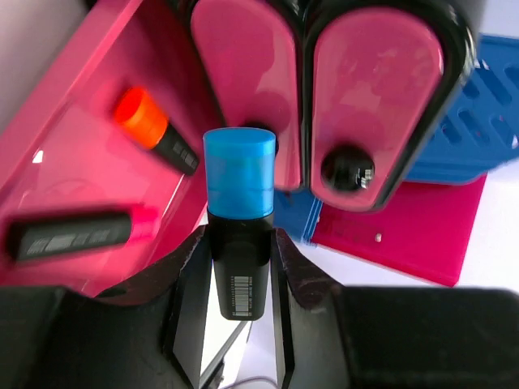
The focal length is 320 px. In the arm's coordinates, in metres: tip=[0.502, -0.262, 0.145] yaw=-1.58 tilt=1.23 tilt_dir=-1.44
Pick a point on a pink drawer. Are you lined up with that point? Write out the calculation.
Pink drawer: pixel (67, 158)
Going straight down, the gripper lands at: (60, 182)
Offset right in the picture ≈ 0.010 m
Offset up in the picture ≈ 0.010 m
Picture right, in the arm's axes = (cos(yaw), sin(yaw)) = (cos(-1.58), sin(-1.58)) = (-0.009, -1.000)
Picture up, in the arm's axes = (-sin(yaw), cos(yaw)) = (1.000, -0.009)
Move = offset right × picture right + offset up × picture up = 0.010 × (-0.009, -1.000) + 0.010 × (1.000, -0.009) = (0.010, -0.010) m
Goal = tip + move = (0.502, -0.262) + (0.010, -0.010) = (0.512, -0.272) m
Length of the move = √(0.010² + (-0.010)²) = 0.014 m
Lined up (within 0.02 m)? 0.014 < 0.02, so yes
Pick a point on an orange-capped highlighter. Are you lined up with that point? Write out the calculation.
Orange-capped highlighter: pixel (138, 113)
Going straight down, the gripper lands at: (60, 182)
Offset right in the picture ≈ 0.050 m
Offset up in the picture ≈ 0.022 m
Picture right, in the arm's axes = (cos(yaw), sin(yaw)) = (cos(-1.58), sin(-1.58)) = (-0.009, -1.000)
Picture up, in the arm's axes = (-sin(yaw), cos(yaw)) = (1.000, -0.009)
Move = offset right × picture right + offset up × picture up = 0.050 × (-0.009, -1.000) + 0.022 × (1.000, -0.009) = (0.022, -0.050) m
Goal = tip + move = (0.502, -0.262) + (0.022, -0.050) = (0.524, -0.312) m
Length of the move = √(0.022² + (-0.050)²) = 0.055 m
Lined up (within 0.02 m)? 0.055 ≥ 0.02, so no
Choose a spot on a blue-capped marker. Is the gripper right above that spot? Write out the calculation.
Blue-capped marker: pixel (240, 154)
Going straight down, the gripper lands at: (60, 182)
Offset right in the picture ≈ -0.003 m
Offset up in the picture ≈ 0.048 m
Picture right, in the arm's axes = (cos(yaw), sin(yaw)) = (cos(-1.58), sin(-1.58)) = (-0.009, -1.000)
Picture up, in the arm's axes = (-sin(yaw), cos(yaw)) = (1.000, -0.009)
Move = offset right × picture right + offset up × picture up = -0.003 × (-0.009, -1.000) + 0.048 × (1.000, -0.009) = (0.048, 0.003) m
Goal = tip + move = (0.502, -0.262) + (0.048, 0.003) = (0.550, -0.259) m
Length of the move = √(0.048² + 0.003²) = 0.048 m
Lined up (within 0.02 m)? 0.048 ≥ 0.02, so no
